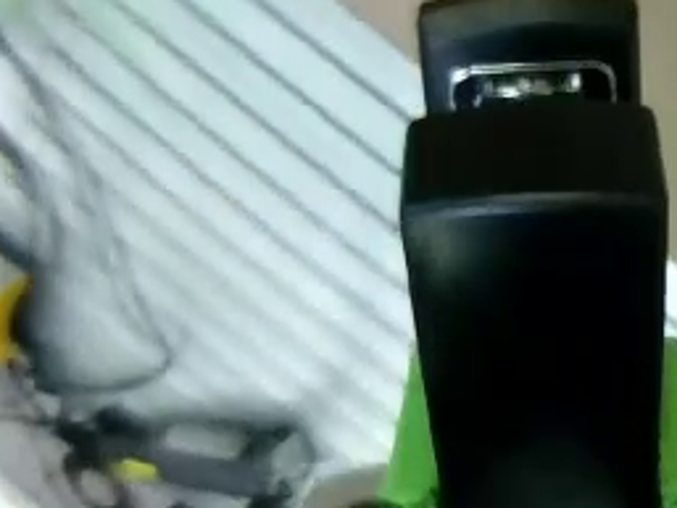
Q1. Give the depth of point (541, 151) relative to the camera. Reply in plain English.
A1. Depth: 99 mm.

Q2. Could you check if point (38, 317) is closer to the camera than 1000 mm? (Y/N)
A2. Y

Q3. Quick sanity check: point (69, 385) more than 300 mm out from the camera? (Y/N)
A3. Y

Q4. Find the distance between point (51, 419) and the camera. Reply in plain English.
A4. It's 747 mm away.

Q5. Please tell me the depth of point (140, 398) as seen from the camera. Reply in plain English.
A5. 689 mm from the camera.

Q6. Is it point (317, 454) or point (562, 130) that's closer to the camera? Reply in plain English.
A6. Point (562, 130), by the look of it.

